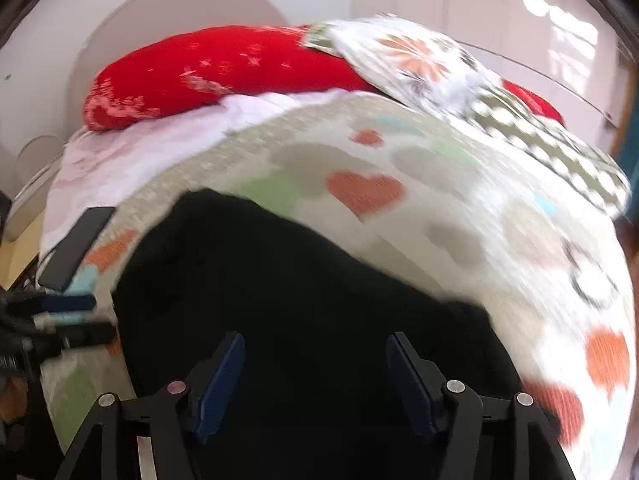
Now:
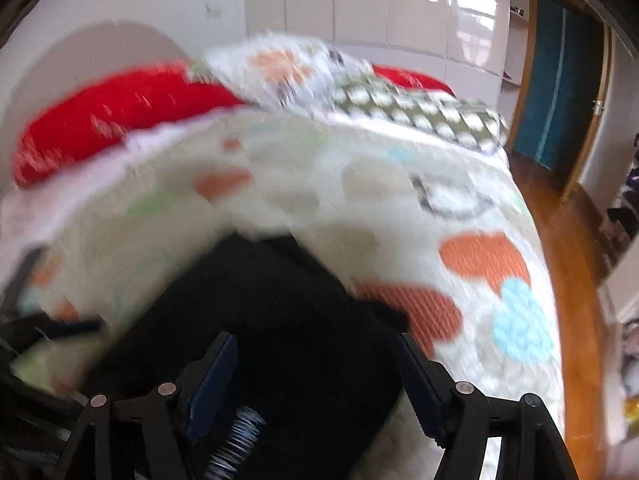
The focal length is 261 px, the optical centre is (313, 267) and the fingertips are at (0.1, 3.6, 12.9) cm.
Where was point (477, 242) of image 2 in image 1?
[608, 343]
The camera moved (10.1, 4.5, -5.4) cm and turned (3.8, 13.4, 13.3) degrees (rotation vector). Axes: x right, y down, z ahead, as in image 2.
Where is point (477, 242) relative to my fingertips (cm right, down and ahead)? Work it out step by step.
In image 1: (608, 343)
Lens distortion: too large to triangulate
Depth ≈ 23.9 cm
Right of the camera ≈ 17.6 cm
Down from the camera ≈ -2.7 cm
Offset = (right, down, depth) - fingertips = (17.6, -2.7, 23.9) - (0.1, 3.6, 12.9) = (17.5, -6.3, 11.0) cm
Would closing now pinch that exact spot? no
